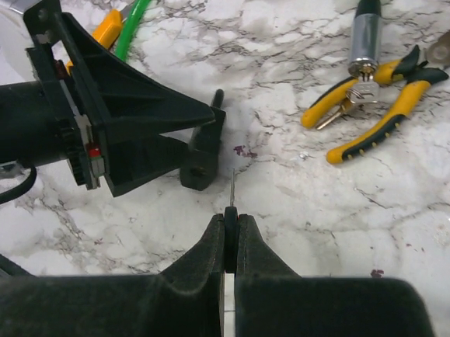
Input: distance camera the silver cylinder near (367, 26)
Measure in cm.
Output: Estimated at 21.1 cm.
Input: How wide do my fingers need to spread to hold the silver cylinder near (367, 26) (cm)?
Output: Approximately 1.9 cm.
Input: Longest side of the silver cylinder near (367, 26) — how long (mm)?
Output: I'd guess 41 mm.
